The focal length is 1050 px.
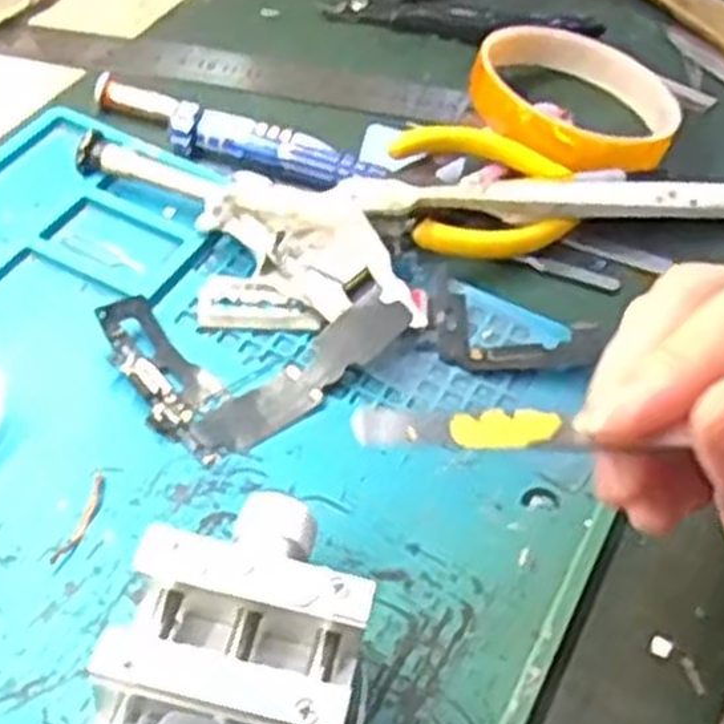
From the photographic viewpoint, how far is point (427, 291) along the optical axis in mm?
355

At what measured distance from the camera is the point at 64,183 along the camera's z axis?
1.220ft

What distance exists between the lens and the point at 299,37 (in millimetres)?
465

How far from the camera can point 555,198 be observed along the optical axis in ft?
1.245

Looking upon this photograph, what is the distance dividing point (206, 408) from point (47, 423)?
0.047 metres

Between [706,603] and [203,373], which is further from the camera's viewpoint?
[203,373]

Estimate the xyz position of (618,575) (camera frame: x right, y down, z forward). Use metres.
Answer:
(0.071, 0.059, 0.290)

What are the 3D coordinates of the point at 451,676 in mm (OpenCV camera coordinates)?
(23, 80, 264)

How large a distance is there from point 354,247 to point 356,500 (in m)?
0.094

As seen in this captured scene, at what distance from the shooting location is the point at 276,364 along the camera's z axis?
1.081ft

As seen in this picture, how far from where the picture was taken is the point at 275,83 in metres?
0.440

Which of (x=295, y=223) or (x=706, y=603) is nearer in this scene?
(x=706, y=603)

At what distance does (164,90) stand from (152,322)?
133 mm

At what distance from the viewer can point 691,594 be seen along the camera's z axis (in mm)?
290

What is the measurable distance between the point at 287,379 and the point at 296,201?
0.207 ft

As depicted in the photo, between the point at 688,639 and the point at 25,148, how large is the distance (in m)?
0.281

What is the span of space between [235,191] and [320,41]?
14.5cm

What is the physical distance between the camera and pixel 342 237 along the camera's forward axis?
351mm

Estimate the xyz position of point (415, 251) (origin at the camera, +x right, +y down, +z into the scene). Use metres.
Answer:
(0.018, -0.037, 0.360)

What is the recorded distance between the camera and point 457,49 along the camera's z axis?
471mm

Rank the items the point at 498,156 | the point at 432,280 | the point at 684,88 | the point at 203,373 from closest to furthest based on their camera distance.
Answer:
the point at 203,373 < the point at 432,280 < the point at 498,156 < the point at 684,88

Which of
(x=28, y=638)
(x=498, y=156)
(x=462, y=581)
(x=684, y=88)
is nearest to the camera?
(x=28, y=638)
